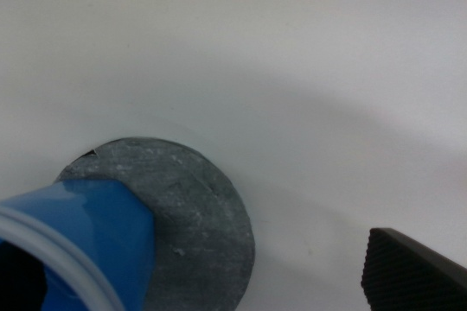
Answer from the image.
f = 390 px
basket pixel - no basket in this image
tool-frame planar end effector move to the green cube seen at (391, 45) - can't see any green cube
